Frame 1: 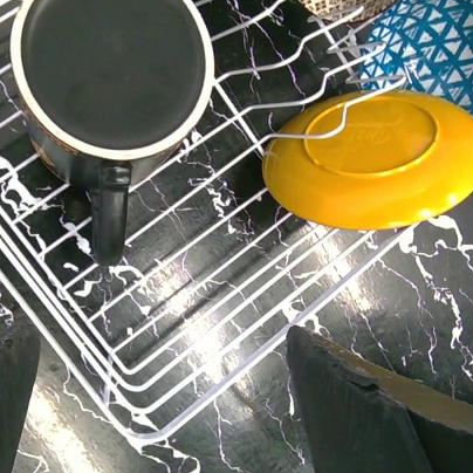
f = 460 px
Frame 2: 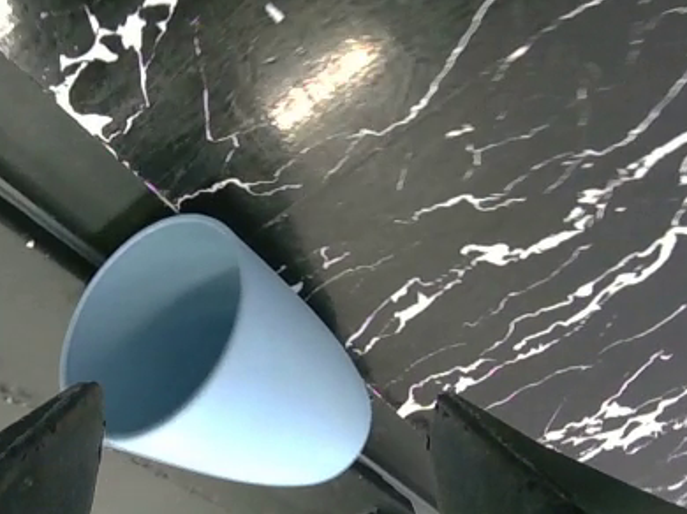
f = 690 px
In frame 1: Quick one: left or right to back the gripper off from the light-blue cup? left
